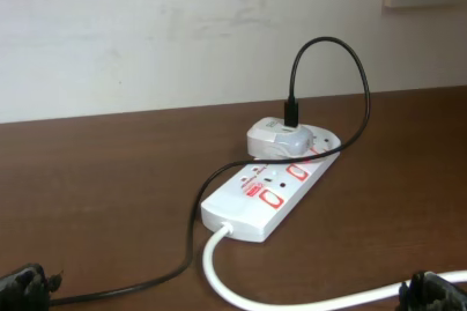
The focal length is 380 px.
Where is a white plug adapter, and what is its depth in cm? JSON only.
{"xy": [275, 141], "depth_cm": 39.4}
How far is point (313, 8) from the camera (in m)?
0.567
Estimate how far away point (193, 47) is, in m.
0.577
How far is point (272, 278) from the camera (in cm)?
30.9
